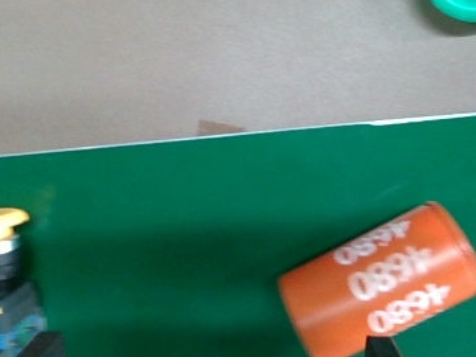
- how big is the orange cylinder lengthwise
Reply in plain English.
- My estimate is 0.084 metres.
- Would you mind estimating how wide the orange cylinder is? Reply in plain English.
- 0.046 metres or so.
